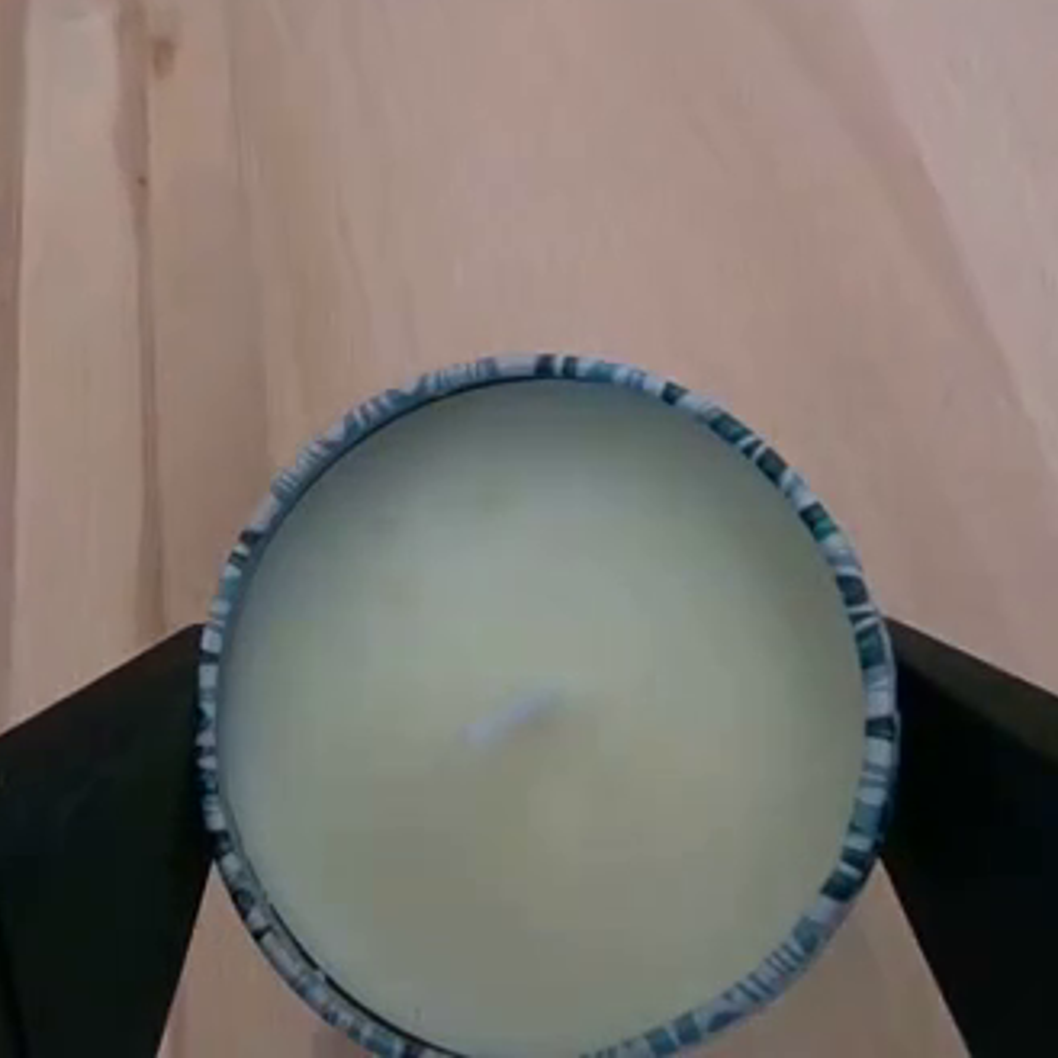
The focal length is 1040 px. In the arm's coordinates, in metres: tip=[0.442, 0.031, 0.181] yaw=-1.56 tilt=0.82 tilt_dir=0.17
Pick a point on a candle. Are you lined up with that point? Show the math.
Candle: at (545, 696)
Spot straight below the gripper: (529, 663)
Error right in the image: about 0.003 m
Error up in the image: about -0.008 m
Image right, in the arm's axes = (cos(yaw), sin(yaw)) = (cos(-1.56), sin(-1.56)) = (0.011, -1.000)
Image up, in the arm's axes = (-sin(yaw), cos(yaw)) = (1.000, 0.011)
Move = error right * image right + error up * image up = 0.003 * (0.011, -1.000) + (-0.008) * (1.000, 0.011) = (-0.008, -0.003) m
Goal = tip + move = (0.442, 0.031) + (-0.008, -0.003) = (0.434, 0.028) m
Distance to move = sqrt((-0.008)^2 + (-0.003)^2) = 0.009 m
Lined up (within 0.02 m)? 0.009 < 0.02, so yes
